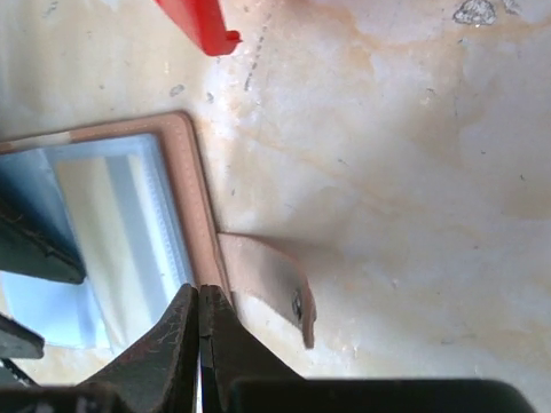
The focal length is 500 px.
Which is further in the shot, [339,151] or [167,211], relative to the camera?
[167,211]

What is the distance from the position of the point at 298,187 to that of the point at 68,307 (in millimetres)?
140

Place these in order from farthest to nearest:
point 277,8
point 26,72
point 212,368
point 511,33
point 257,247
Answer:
point 26,72 → point 257,247 → point 277,8 → point 511,33 → point 212,368

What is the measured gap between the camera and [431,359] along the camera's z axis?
14.4 cm

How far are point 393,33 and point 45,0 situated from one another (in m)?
0.126

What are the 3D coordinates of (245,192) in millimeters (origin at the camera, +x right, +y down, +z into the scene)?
(-10, -4, 156)

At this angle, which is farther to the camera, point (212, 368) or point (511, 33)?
point (511, 33)

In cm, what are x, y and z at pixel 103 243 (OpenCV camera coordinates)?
(-6.8, 1.5, 19.0)

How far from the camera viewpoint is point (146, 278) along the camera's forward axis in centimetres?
18.4

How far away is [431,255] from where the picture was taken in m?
0.133

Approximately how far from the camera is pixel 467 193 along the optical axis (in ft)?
0.406

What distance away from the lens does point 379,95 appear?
0.126 metres

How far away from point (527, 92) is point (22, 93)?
0.180m

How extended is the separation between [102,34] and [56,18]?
2.4 centimetres

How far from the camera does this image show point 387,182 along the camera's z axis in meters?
0.132

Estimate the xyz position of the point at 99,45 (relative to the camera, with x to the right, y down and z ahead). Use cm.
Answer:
(-6.1, -5.5, 16.6)

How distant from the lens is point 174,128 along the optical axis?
15.8cm

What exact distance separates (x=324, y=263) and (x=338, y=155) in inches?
1.34

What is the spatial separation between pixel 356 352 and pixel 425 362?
21mm

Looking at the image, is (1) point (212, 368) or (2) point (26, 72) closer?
(1) point (212, 368)

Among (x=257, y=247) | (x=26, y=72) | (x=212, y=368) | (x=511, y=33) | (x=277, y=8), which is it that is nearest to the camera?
(x=212, y=368)

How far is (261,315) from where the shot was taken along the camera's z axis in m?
0.171

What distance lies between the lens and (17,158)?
7.89 inches
